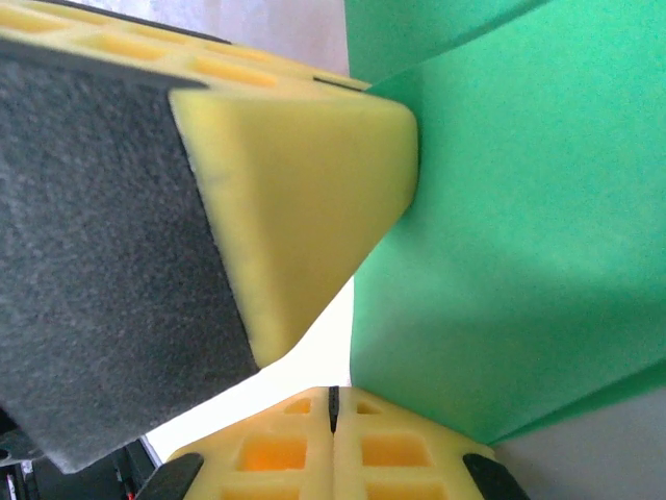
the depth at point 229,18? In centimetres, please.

about 11.0 centimetres

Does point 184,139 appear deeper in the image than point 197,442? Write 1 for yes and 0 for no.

0

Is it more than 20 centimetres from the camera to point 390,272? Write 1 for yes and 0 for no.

0

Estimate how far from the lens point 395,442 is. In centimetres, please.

about 7.0 centimetres

